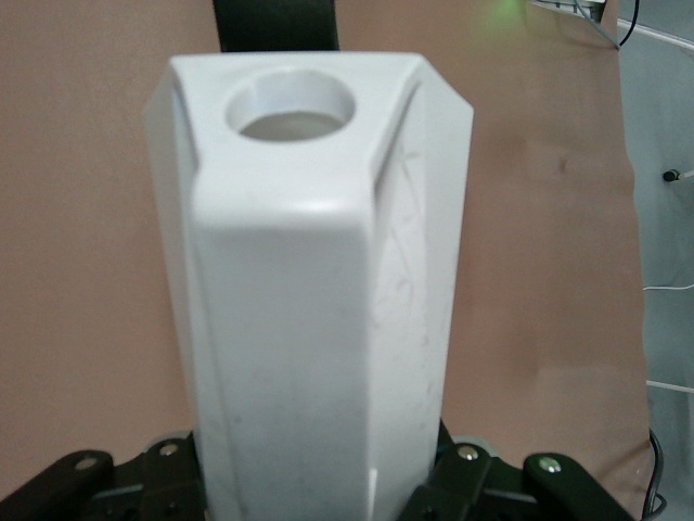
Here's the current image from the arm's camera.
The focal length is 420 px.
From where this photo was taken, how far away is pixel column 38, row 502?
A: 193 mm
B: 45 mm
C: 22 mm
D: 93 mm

D: 93 mm

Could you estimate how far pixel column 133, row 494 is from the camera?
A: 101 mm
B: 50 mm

A: 101 mm

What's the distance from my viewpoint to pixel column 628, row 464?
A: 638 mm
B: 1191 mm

A: 638 mm

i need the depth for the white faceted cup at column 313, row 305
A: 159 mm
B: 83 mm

B: 83 mm

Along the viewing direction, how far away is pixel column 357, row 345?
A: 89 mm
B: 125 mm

A: 89 mm

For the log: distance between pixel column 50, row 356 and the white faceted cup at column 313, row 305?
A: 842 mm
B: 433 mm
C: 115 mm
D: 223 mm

B: 433 mm

